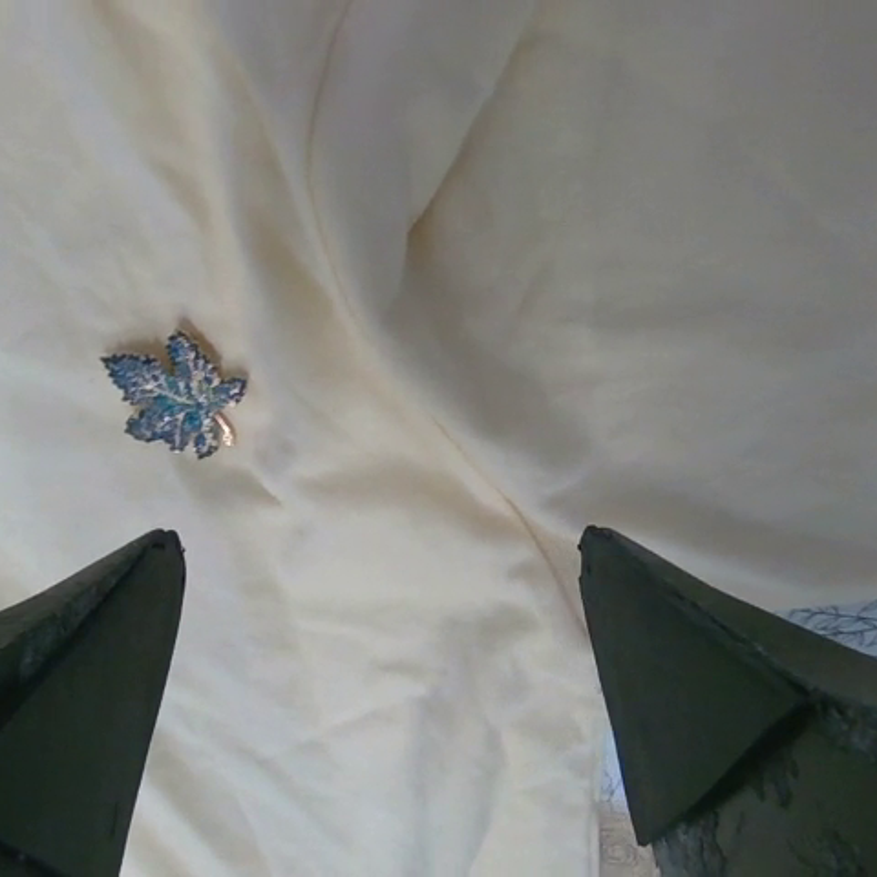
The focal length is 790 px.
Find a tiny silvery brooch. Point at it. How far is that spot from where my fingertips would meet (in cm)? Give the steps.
Where the fingertips would meet: pixel (379, 545), depth: about 14.9 cm
Tiny silvery brooch: pixel (179, 397), depth: about 22.9 cm
Forward = object depth - fingertip depth = 22.9 - 14.9 = 8.0 cm
Right of the fingertips: about -5.8 cm
Down from the fingertips: about -3.3 cm
Straight-line distance = sqrt(forward^2 + right^2 + down^2) = sqrt(8.0^2 + (-5.8)^2 + (-3.3)^2) = 10.4 cm
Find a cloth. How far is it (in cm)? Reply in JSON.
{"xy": [572, 318], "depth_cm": 18.4}
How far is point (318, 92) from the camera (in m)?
0.18
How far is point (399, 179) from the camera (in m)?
0.18
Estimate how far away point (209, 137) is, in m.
0.19
